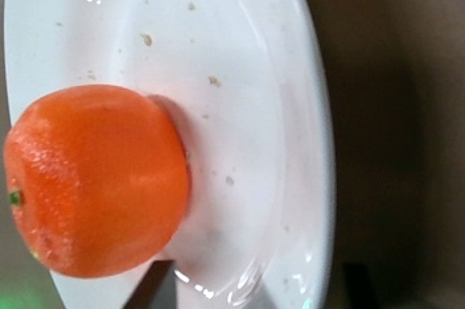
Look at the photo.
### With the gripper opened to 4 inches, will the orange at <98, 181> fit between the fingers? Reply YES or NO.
YES

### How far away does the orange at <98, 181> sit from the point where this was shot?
~7.0 inches

